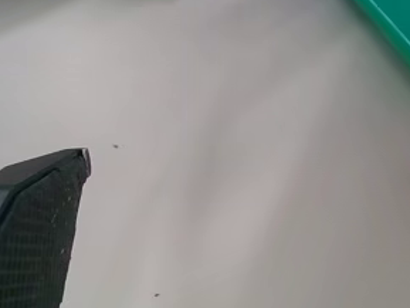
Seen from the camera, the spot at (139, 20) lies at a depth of 30.3 centimeters.
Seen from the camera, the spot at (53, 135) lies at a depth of 25.2 centimeters.
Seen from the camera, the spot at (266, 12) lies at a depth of 30.1 centimeters.
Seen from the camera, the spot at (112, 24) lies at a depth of 30.3 centimeters.
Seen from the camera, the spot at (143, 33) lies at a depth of 29.7 centimeters.
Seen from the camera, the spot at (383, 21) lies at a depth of 24.5 centimeters.
